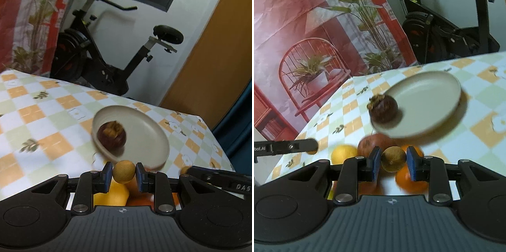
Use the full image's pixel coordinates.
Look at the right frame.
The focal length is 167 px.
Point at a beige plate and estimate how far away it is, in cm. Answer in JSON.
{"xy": [429, 98], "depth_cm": 32.8}
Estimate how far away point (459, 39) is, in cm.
70.2
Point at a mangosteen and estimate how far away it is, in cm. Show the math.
Location: (384, 108)
Opposite edges: (378, 94), (387, 122)
Span in pixels = sqrt((387 - 378)^2 + (122 - 94)^2) = 29 px
True span ≈ 5.6 cm
Distance = focal length * true span / span in pixels = 167 * 5.6 / 29 = 32.2 cm
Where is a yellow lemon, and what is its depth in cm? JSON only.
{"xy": [343, 153], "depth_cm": 24.9}
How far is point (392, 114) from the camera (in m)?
0.312
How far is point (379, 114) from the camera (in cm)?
30.6
